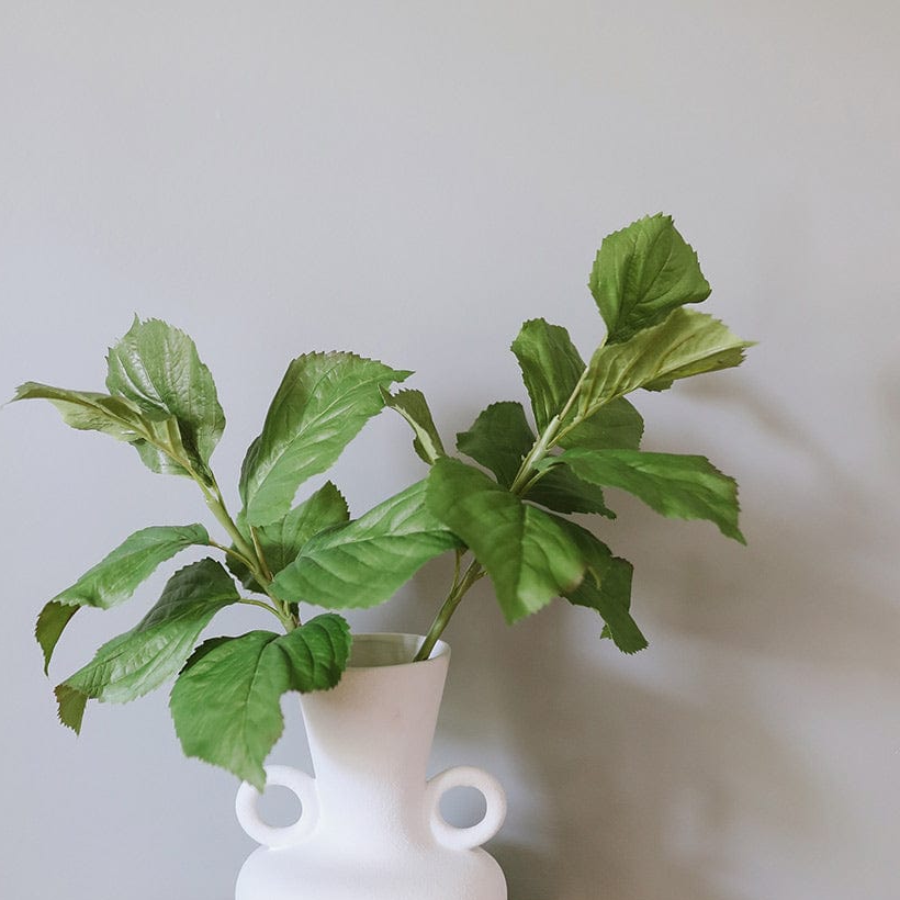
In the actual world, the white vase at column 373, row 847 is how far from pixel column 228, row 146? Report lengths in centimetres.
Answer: 47.4 centimetres
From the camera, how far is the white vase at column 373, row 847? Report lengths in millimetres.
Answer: 1138 millimetres
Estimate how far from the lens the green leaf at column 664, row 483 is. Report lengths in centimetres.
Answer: 103.3 centimetres
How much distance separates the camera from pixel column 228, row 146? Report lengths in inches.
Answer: 49.8 inches
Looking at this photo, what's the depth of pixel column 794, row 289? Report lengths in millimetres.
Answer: 1276 millimetres
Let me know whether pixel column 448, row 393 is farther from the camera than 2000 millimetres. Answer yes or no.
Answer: No
